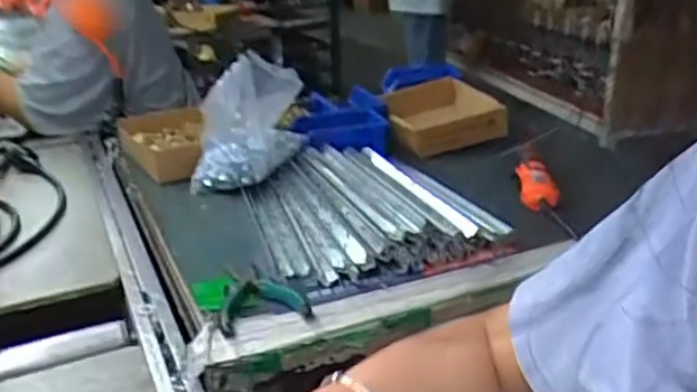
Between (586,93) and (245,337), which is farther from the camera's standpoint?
(586,93)

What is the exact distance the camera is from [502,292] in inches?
29.17

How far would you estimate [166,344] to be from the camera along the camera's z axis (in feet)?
2.264

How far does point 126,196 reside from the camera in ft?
3.427

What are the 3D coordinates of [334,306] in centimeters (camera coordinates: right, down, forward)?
(-1.4, 11.4, 68.6)

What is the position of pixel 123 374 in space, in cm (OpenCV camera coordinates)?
(-21.8, 17.3, 64.6)

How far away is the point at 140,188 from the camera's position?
1017mm

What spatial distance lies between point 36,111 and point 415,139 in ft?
2.593

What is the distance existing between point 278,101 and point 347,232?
1.217ft

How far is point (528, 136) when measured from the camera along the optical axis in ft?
6.179

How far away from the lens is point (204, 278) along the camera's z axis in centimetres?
79.5

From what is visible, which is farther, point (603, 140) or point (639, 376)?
point (603, 140)

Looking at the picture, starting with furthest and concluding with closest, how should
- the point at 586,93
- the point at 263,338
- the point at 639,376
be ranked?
the point at 586,93 → the point at 263,338 → the point at 639,376

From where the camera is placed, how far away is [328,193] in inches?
35.57

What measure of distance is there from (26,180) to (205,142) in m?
0.344

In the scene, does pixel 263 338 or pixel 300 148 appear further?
pixel 300 148

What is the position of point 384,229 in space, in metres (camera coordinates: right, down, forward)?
(0.043, 0.039, 0.778)

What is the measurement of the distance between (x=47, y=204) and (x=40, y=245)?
0.233m

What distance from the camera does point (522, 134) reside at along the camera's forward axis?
6.177ft

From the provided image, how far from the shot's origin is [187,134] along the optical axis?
1.193 metres

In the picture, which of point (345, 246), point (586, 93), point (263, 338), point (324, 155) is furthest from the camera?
point (586, 93)

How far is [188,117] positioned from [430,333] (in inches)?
32.75

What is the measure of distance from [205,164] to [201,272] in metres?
0.245
